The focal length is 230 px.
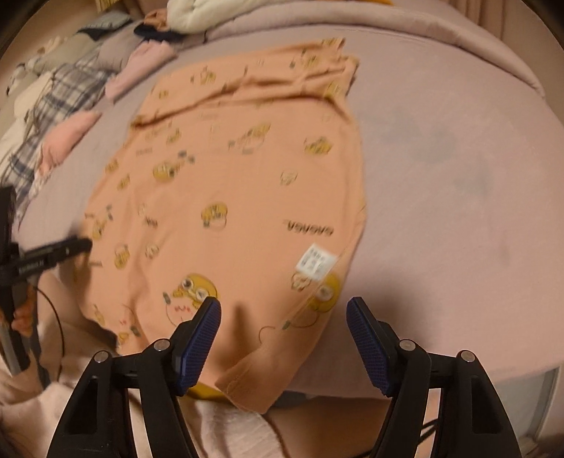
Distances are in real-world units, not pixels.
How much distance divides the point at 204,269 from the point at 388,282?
0.117 m

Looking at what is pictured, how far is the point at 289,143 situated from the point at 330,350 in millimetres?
159

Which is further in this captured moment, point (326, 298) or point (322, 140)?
point (322, 140)

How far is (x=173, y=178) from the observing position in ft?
0.630

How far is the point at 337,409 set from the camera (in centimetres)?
9.6

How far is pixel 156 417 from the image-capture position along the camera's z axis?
37mm

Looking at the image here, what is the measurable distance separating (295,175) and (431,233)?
10.6cm

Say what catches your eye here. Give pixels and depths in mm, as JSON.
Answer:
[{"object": "white care label", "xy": [316, 264], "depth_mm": 131}]

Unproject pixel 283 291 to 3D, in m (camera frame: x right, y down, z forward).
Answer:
(0.001, 0.036, 0.127)

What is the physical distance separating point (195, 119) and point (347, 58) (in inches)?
8.94

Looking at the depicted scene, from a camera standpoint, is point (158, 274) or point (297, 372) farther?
point (158, 274)

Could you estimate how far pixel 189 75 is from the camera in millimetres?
283

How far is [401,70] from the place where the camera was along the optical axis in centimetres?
23.8

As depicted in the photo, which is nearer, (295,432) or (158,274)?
(295,432)

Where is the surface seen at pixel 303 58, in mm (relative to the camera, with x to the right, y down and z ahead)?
(29, -249, 259)

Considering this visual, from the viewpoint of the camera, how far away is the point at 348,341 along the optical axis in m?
0.111

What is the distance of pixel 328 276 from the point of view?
0.400 feet

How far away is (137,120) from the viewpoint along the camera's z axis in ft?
0.874
